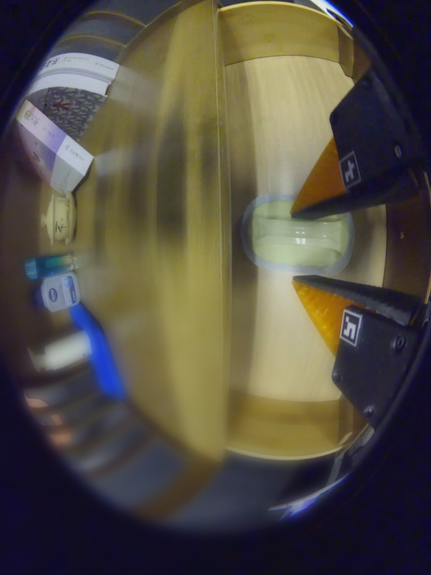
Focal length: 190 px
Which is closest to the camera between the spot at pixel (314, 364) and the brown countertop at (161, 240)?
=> The brown countertop at (161, 240) is closer to the camera.
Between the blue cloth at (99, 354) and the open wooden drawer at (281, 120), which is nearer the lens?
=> The open wooden drawer.
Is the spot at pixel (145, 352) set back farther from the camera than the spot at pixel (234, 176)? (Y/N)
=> N.
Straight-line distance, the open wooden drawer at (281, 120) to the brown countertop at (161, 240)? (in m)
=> 0.184 m
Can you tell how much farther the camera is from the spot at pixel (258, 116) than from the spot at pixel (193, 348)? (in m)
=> Around 0.024 m deeper.
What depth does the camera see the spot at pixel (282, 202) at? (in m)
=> Depth: 0.156 m.
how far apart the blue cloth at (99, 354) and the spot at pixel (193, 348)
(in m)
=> About 0.214 m apart.
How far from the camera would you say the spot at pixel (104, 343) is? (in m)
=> I'd estimate 0.217 m.
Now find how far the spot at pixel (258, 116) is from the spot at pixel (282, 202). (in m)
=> Estimated: 0.106 m.
